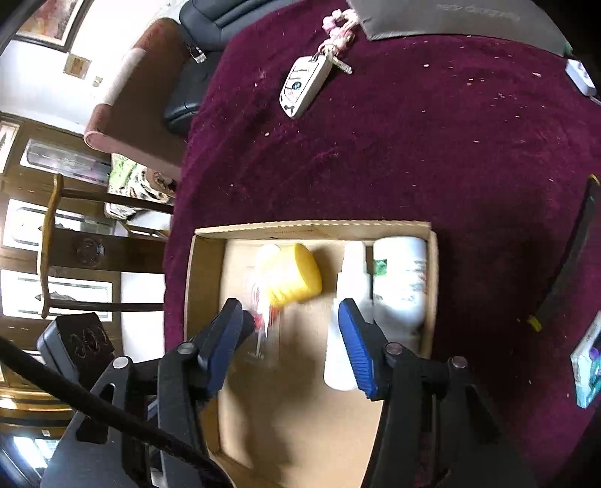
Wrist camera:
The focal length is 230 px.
**Please report the distance between the lens and the spot at (124, 332). (in meters) Roughly is fine.**
2.18 m.

**Distance, the spot at (358, 234) to the spot at (155, 172), in meters? Roughly is fine.**
1.43 m.

**how far away is the spot at (155, 172) from the camera in this shot
(in meters) Roughly is fine.**
1.19 m.

